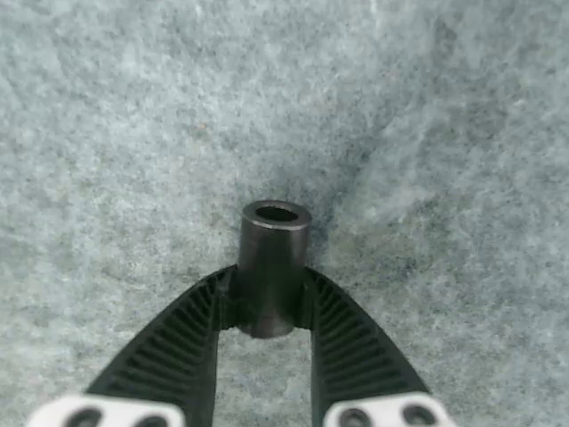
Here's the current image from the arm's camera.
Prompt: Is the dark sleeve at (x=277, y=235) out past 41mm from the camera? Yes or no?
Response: Yes.

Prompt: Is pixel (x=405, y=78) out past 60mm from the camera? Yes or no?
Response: Yes.

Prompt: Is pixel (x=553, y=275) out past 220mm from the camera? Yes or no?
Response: No.

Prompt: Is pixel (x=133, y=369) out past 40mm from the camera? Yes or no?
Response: Yes.

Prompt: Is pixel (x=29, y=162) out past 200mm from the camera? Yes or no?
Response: No.

